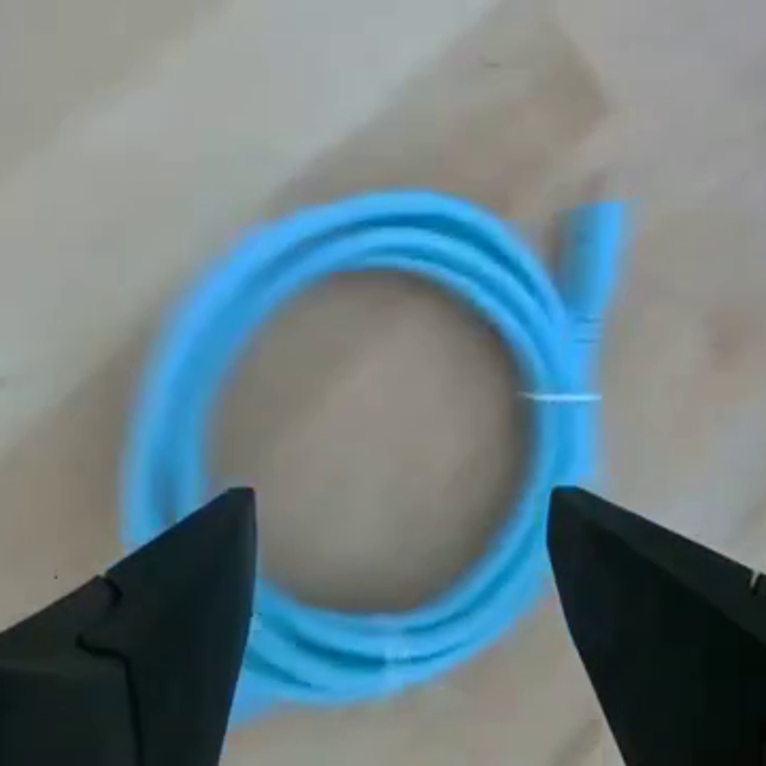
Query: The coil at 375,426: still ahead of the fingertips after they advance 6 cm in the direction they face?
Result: Yes
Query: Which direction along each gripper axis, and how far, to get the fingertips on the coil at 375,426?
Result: Right 0.1 cm; down 2.0 cm; forward 8.3 cm
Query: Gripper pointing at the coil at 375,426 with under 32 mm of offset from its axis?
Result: Yes
